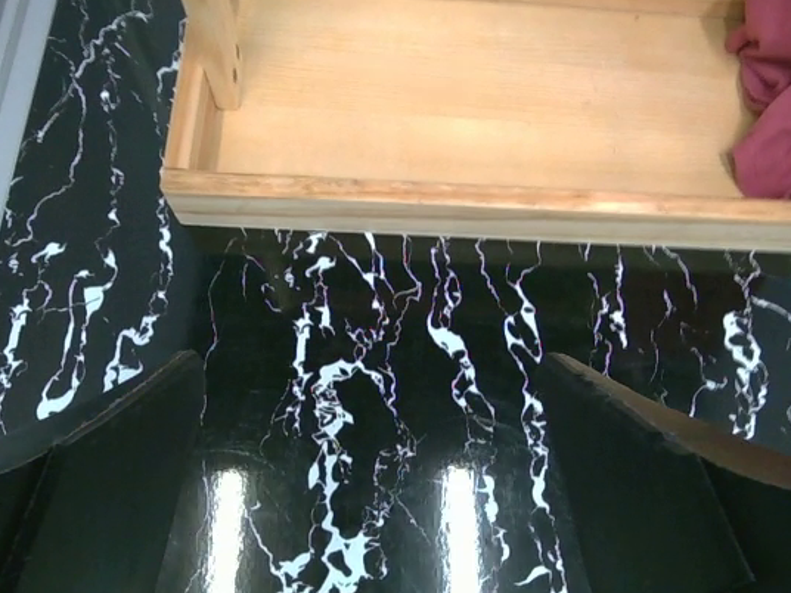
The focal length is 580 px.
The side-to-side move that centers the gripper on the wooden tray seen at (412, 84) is 2.3 centimetres to the right.
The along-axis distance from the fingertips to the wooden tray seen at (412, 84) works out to 34.4 centimetres.
